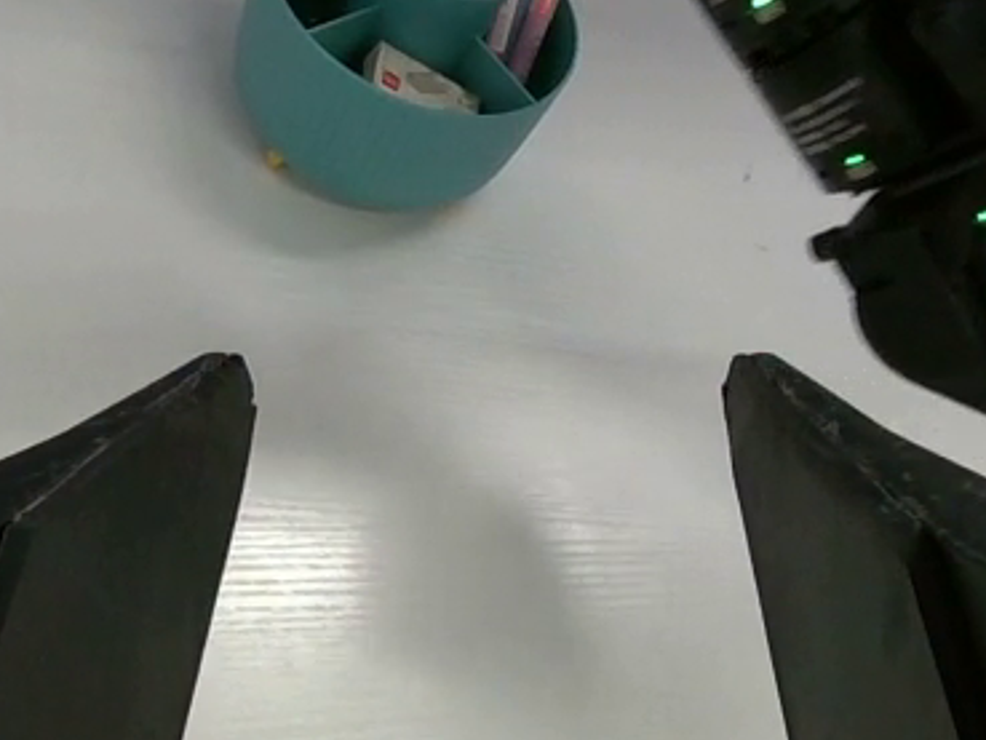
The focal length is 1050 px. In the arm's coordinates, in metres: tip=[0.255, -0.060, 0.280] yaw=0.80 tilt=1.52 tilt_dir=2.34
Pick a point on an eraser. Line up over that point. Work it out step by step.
Eraser: pixel (412, 78)
Where the gripper would land: (181, 736)
Gap right in the image ≈ 0.039 m
Gap up in the image ≈ 0.250 m
Image right, in the arm's axes = (cos(yaw), sin(yaw)) = (cos(0.80), sin(0.80)) = (0.697, 0.717)
Image up, in the arm's axes = (-sin(yaw), cos(yaw)) = (-0.717, 0.697)
Move = gap right × image right + gap up × image up = 0.039 × (0.697, 0.717) + 0.250 × (-0.717, 0.697) = (-0.152, 0.202) m
New position = tip + move = (0.255, -0.060) + (-0.152, 0.202) = (0.103, 0.142) m
Length of the move = √((-0.152)² + 0.202²) = 0.253 m
Already lined up (within 0.02 m)? 0.253 ≥ 0.02, so no
